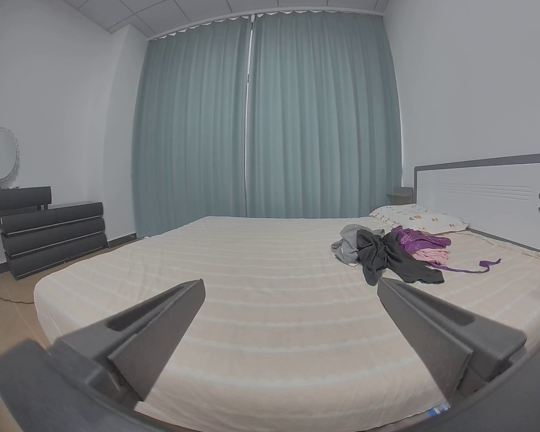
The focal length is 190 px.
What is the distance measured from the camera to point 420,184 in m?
1.31

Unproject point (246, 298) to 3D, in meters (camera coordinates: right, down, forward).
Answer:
(-0.070, 0.235, 0.523)

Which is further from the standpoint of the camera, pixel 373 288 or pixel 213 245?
pixel 213 245

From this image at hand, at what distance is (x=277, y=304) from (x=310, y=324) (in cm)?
11.5

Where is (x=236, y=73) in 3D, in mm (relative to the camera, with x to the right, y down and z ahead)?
(-423, -1583, 1762)

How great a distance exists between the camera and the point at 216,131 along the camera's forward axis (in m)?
1.92

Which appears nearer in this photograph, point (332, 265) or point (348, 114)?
point (332, 265)

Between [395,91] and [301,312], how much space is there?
90.76 inches

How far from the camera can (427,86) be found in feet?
3.29

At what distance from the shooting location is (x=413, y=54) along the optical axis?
1.04 metres

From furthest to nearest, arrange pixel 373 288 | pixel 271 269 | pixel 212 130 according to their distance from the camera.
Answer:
pixel 212 130, pixel 271 269, pixel 373 288

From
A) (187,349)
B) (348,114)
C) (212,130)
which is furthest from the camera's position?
(212,130)

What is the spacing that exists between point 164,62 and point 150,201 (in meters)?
1.88

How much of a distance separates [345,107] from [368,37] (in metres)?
1.05

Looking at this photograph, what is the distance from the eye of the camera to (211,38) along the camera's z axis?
172.2 cm

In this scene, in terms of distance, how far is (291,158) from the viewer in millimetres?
1845

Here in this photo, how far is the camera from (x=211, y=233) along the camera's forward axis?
1200 mm

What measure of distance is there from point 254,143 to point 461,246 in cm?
189.3

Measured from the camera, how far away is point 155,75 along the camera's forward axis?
1.93 metres

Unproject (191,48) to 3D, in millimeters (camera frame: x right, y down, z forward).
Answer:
(-1087, -2100, 1784)

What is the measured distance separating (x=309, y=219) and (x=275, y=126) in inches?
40.20

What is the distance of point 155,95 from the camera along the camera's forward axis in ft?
6.47
